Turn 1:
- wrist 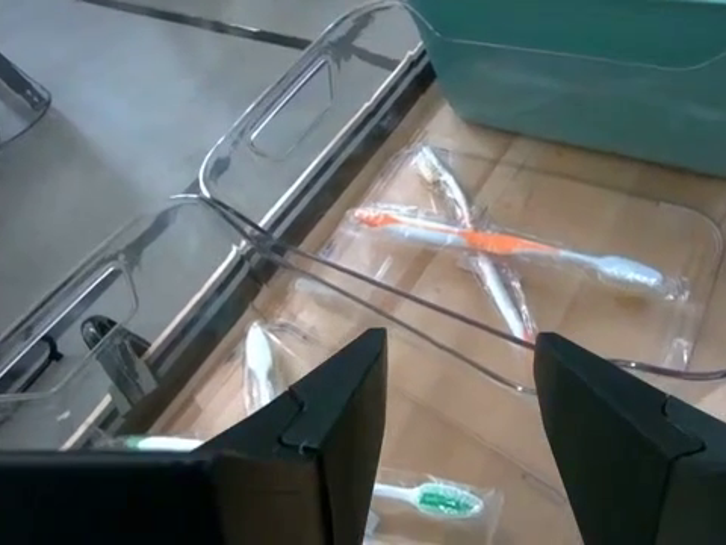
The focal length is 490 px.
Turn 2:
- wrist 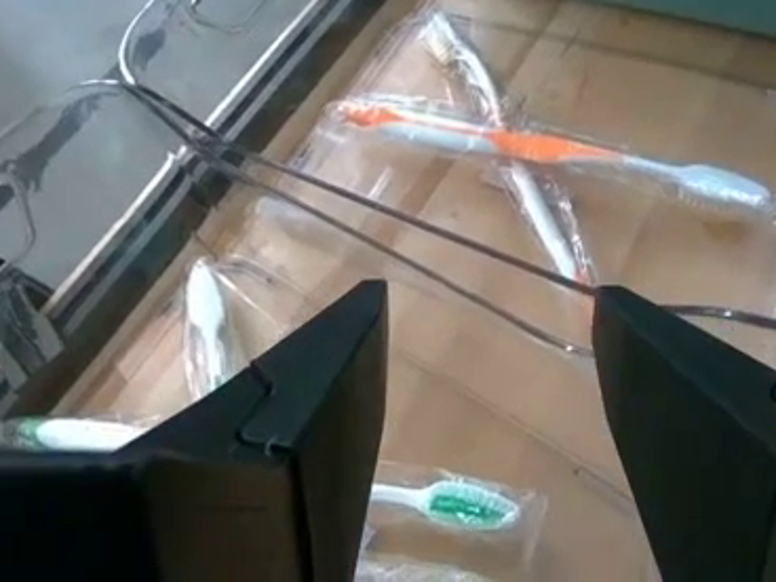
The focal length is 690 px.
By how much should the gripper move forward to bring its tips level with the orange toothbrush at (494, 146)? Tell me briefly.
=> 19 centimetres.
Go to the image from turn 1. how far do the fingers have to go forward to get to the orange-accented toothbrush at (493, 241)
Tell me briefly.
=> 18 centimetres more.
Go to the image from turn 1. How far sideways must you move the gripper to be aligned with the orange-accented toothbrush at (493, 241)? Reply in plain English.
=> 3 centimetres right to line up with the orange-accented toothbrush at (493, 241).
